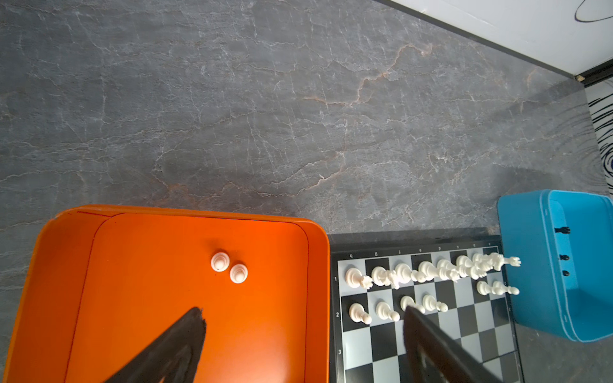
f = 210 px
Prompt: From the camera's viewpoint, is the surface at 359,216 closer in than the surface at 282,309? Yes or no?
Response: No

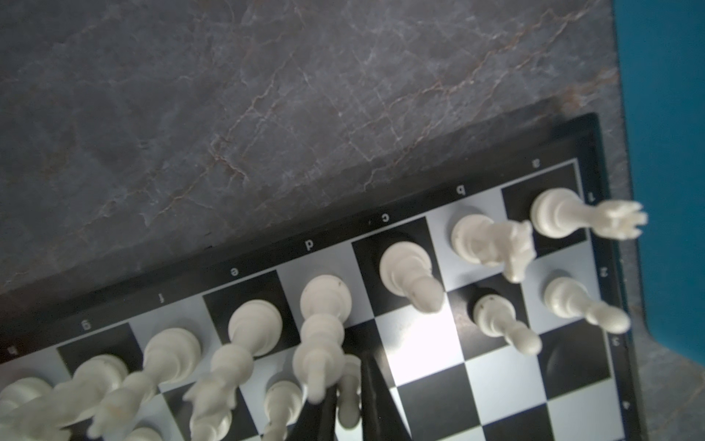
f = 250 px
Prompt: From the camera's viewpoint, is the surface at 120,408 closer in than the surface at 574,391? Yes or no?
Response: Yes

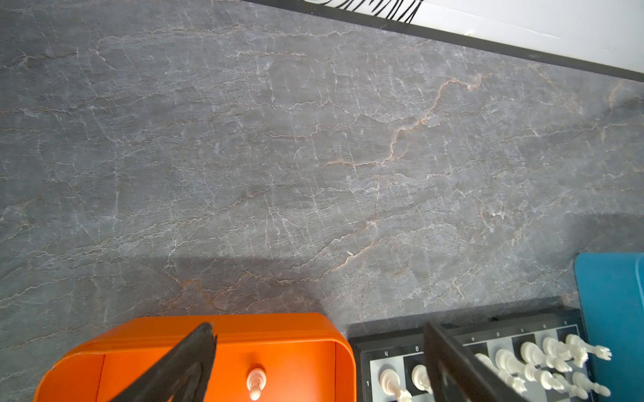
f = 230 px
Prompt: From the camera's viewpoint, is the surface at 350,279 closer in than the surface at 566,294? Yes or no?
Response: Yes

